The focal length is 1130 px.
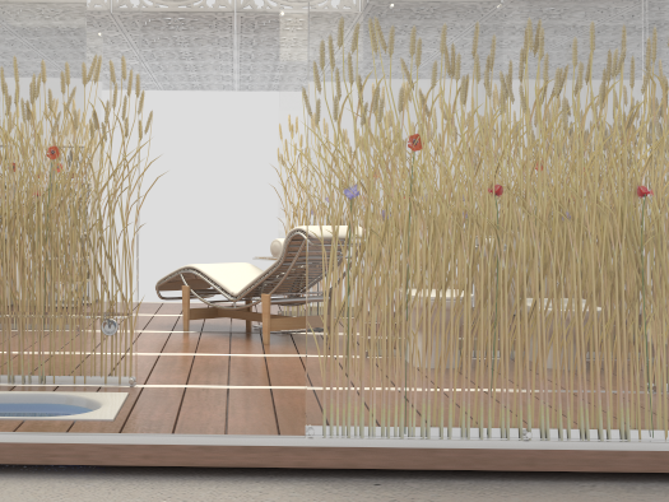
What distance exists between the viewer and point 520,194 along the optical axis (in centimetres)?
470

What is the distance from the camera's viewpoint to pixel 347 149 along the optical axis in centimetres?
463

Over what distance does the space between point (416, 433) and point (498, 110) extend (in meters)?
1.36

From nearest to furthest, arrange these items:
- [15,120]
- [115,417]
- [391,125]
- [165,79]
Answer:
[391,125] → [115,417] → [15,120] → [165,79]

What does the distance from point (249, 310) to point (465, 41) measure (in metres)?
4.51

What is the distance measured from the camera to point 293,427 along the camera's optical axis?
4.90m

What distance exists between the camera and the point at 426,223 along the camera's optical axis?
467 centimetres

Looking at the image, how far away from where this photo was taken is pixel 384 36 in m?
4.63

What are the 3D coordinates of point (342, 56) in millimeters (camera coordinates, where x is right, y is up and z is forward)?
(32, 797, 4616)

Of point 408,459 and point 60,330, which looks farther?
point 60,330

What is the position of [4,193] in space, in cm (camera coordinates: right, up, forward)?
(-171, 30, 574)

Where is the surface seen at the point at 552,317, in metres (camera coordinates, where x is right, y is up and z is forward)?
(0.88, -0.27, 4.73)

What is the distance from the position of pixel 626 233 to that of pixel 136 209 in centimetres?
245

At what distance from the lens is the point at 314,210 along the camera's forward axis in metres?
4.63

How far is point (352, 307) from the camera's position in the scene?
183 inches

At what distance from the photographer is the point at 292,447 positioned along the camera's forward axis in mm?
4679

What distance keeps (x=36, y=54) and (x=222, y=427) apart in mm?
2245

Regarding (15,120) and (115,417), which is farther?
(15,120)

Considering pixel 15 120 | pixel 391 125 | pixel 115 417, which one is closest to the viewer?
pixel 391 125

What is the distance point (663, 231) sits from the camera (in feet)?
15.6

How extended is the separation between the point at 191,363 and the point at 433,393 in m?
2.43

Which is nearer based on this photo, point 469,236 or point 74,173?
point 469,236

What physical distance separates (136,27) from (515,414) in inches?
107
